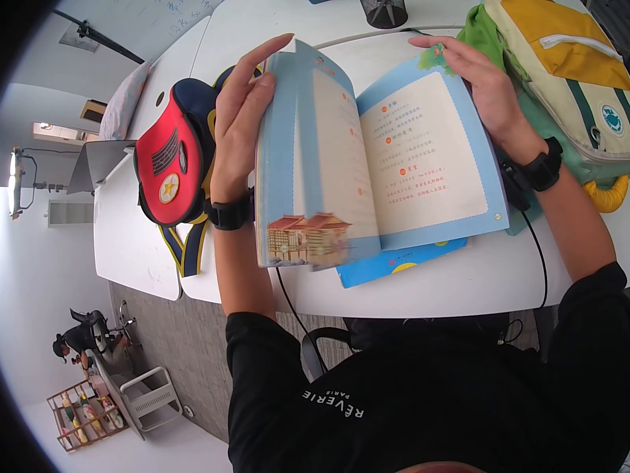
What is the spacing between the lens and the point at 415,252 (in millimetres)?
287

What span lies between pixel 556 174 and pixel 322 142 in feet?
0.733

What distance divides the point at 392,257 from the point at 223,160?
229 mm

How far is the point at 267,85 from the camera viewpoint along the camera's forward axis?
18.2 centimetres

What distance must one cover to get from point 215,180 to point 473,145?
259mm

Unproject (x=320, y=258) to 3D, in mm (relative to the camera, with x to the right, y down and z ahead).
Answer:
(4, 15, 167)

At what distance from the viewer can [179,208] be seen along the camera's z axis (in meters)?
0.410

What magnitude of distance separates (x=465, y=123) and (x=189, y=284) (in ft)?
2.065

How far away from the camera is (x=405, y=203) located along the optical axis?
252mm

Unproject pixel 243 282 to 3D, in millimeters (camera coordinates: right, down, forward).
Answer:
(-97, 61, 310)

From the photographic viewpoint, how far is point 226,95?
17.5cm

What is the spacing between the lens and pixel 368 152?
27.8 centimetres

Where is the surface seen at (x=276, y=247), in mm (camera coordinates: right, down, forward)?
(-32, 9, 196)

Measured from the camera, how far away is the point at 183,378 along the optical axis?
199.1cm

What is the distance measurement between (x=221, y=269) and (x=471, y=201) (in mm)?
313

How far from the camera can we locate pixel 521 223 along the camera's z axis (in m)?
0.231

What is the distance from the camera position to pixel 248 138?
0.188 m

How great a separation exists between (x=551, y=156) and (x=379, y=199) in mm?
204
